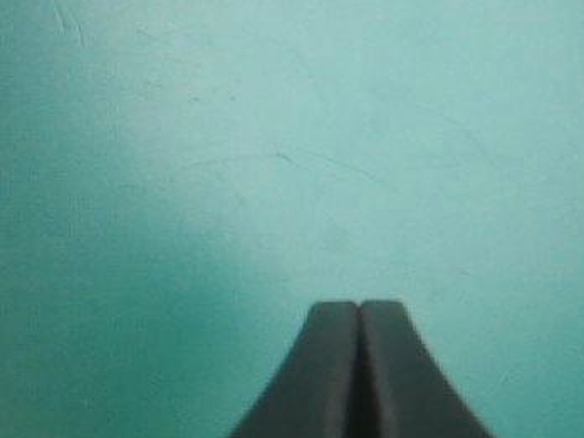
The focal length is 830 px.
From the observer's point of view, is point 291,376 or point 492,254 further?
point 492,254

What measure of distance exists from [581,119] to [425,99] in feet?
0.224

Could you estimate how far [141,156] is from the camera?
328 millimetres

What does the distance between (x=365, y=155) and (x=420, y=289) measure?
0.192 feet

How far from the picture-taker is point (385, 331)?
10.5 cm

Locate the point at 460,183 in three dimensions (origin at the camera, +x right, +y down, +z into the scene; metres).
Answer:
(0.069, -0.014, 0.337)

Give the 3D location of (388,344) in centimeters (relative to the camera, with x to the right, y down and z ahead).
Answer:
(1.2, 1.5, 10.1)

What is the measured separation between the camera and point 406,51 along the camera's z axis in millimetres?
338

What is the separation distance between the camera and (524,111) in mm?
341

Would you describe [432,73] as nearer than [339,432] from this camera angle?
No

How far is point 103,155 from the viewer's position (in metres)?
0.327

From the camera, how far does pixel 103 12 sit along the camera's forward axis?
0.329 metres

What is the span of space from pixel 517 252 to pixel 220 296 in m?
0.121

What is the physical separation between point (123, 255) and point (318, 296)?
7.6 centimetres

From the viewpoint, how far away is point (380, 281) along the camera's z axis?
0.333m

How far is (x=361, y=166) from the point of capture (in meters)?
0.335

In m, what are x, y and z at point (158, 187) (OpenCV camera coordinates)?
(-0.052, -0.013, 0.328)

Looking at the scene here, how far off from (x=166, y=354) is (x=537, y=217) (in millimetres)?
158

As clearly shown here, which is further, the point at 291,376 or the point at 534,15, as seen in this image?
the point at 534,15

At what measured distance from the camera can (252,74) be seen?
0.333 metres

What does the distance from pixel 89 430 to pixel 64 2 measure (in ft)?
0.536
